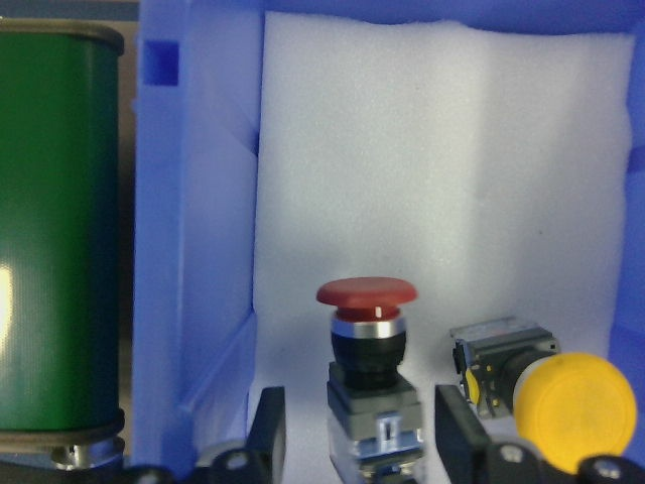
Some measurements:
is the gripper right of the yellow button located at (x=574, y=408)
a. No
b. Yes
a. No
